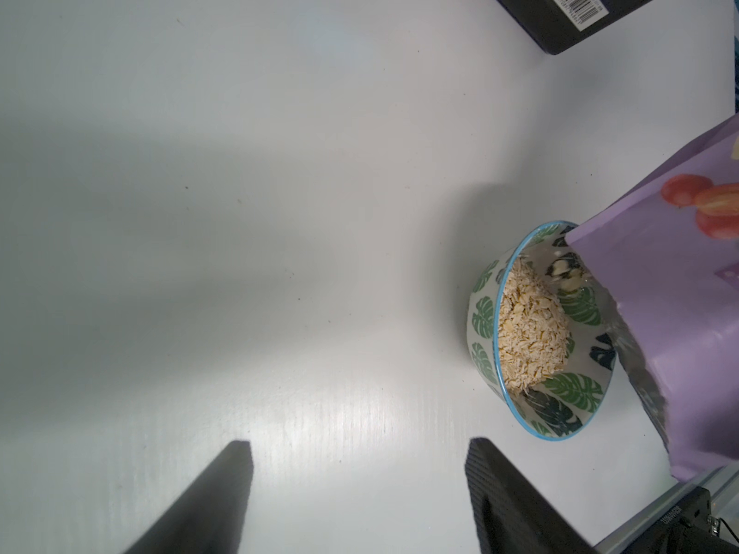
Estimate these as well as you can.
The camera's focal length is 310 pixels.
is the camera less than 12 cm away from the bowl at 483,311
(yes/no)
no
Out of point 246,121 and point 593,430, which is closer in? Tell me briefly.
Pretty sure it's point 246,121.
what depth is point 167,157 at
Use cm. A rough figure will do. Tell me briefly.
About 14 cm from the camera.
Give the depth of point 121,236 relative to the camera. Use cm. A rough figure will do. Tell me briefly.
About 13 cm.
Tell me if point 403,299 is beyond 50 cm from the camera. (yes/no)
no
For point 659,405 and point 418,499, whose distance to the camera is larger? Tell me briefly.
Point 418,499 is deeper.
